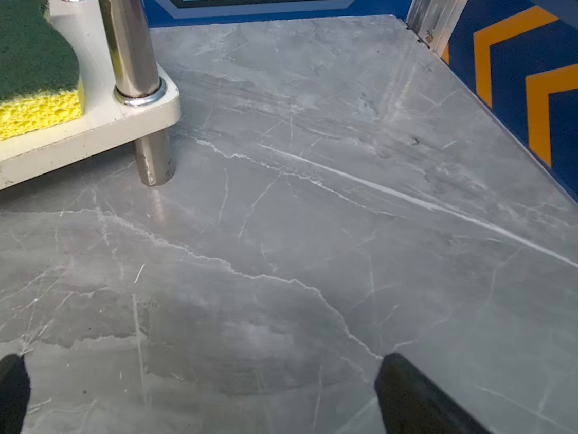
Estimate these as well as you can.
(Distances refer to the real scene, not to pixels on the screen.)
* **the point at [180, 268] → the point at [335, 98] length:** 20.0 cm.
* **the point at [434, 221] z distance from camera:** 24.8 cm.
* **deeper object, the point at [13, 29] vs the point at [335, 98]:** The point at [335, 98].
* **nearer item, the point at [486, 257] vs the point at [72, 292]:** The point at [72, 292].
* **farther from viewpoint the point at [248, 180] vs the point at [180, 268]:** The point at [248, 180].
